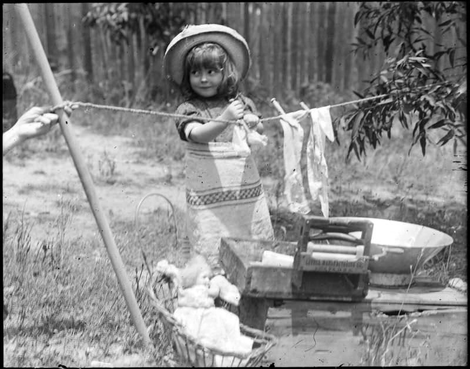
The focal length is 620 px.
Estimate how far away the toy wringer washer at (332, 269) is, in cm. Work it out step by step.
Opposite edges: (332, 217), (332, 298)
Physical size ≈ 27.2 cm
Size in the image = 298 − 217 = 81 px
Distance = focal length × physical size ÷ size in the image = 620 × 27.2 ÷ 81 = 208.2 cm
